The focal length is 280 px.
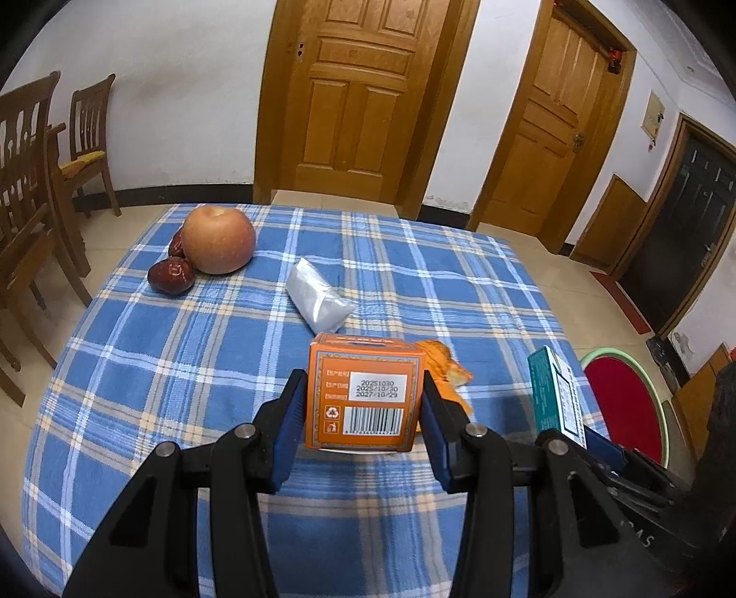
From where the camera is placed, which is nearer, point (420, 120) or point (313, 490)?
point (313, 490)

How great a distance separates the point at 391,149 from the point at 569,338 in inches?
58.00

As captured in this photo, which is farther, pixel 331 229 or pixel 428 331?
pixel 331 229

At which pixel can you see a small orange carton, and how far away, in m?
(366, 382), 0.099 m

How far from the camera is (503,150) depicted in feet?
4.40

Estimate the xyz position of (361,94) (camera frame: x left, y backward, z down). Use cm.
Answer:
(1.9, -127.2, -117.5)

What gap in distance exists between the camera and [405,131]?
1.44 meters

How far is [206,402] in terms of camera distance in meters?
0.16

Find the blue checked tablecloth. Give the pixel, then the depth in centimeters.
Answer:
[184, 368], 17.7 centimeters

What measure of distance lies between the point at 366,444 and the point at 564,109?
2.30m

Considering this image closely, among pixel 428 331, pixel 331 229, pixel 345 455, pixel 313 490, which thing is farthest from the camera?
pixel 331 229

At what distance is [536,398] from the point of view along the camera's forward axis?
15.8 centimetres

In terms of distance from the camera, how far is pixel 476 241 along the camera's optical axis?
1.320 feet

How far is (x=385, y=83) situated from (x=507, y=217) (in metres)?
1.32

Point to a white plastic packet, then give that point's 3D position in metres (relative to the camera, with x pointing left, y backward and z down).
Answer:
[318, 299], at (0.036, -0.217, -0.004)

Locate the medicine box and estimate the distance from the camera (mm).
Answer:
(554, 396), 143 mm

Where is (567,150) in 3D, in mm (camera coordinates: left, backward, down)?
(-1520, -1478, -1153)

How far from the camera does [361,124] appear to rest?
4.598 feet

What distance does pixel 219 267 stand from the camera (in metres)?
0.24

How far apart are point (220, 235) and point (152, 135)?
1.59 meters

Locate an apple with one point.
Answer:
[219, 239]

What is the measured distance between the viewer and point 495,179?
148.1 cm
